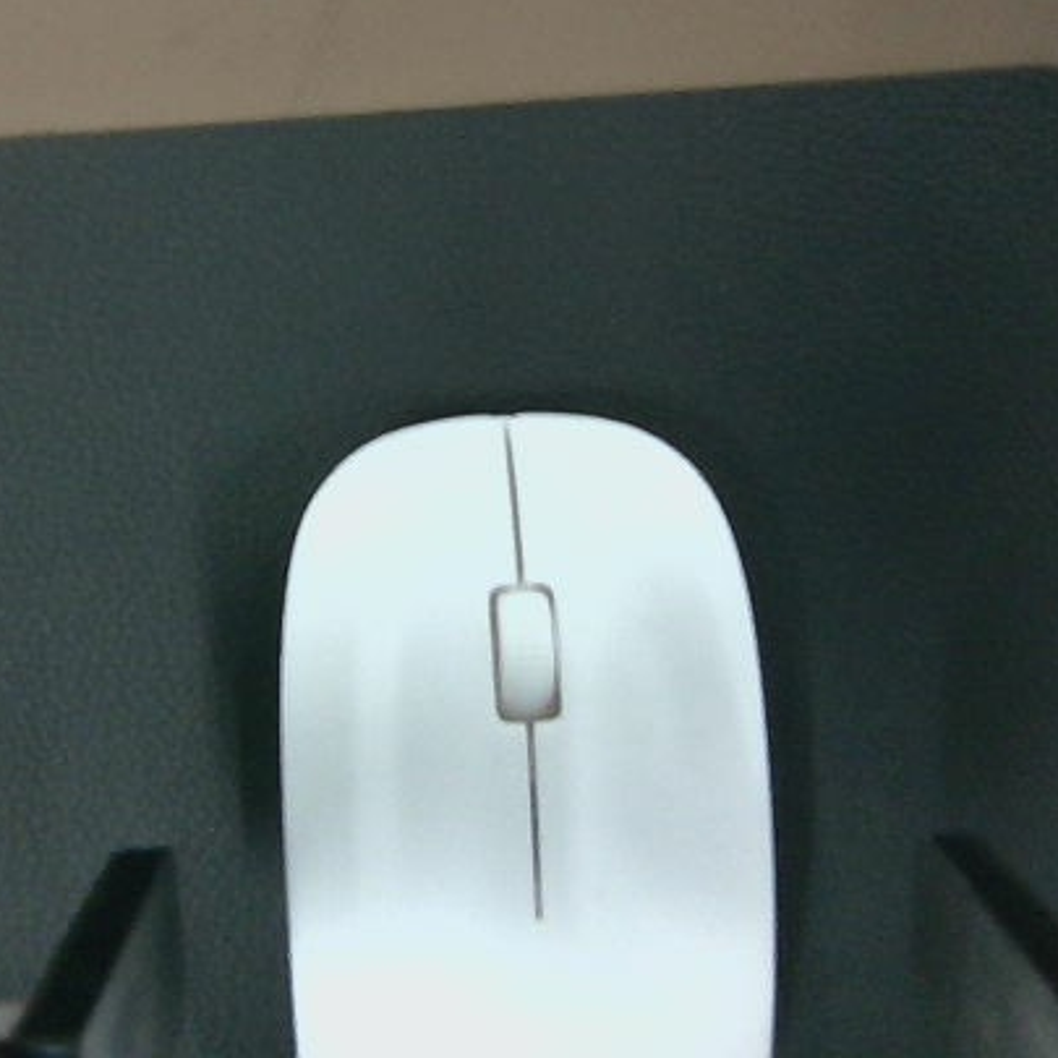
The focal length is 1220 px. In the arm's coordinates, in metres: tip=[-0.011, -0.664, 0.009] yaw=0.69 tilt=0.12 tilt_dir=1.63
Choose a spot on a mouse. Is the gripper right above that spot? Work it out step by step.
Mouse: at (529, 834)
Spot straight below the gripper: (538, 868)
Offset right in the image ≈ -0.003 m
Offset up in the image ≈ 0.010 m
Image right, in the arm's axes = (cos(yaw), sin(yaw)) = (cos(0.69), sin(0.69)) = (0.771, 0.637)
Image up, in the arm's axes = (-sin(yaw), cos(yaw)) = (-0.637, 0.771)
Move = offset right × image right + offset up × image up = -0.003 × (0.771, 0.637) + 0.010 × (-0.637, 0.771) = (-0.009, 0.006) m
Target = tip + move = (-0.011, -0.664) + (-0.009, 0.006) = (-0.020, -0.658) m
Length of the move = √((-0.009)² + 0.006²) = 0.011 m
Lined up (within 0.02 m)? 0.011 < 0.02, so yes
